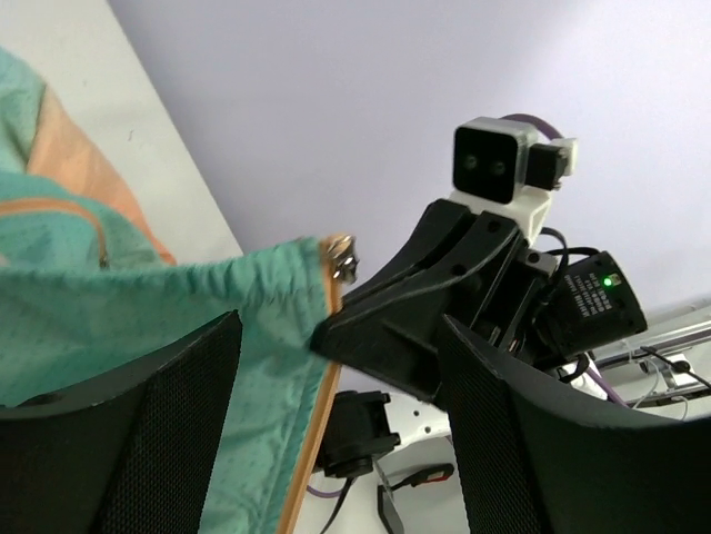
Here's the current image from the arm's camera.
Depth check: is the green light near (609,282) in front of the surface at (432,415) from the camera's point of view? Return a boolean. true
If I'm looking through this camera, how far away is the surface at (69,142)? 33.0 centimetres
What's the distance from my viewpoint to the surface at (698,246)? 71.5 centimetres
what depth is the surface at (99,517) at 7.3 centimetres
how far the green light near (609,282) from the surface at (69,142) 39.4 centimetres
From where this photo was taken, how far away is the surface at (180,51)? 57.7 centimetres
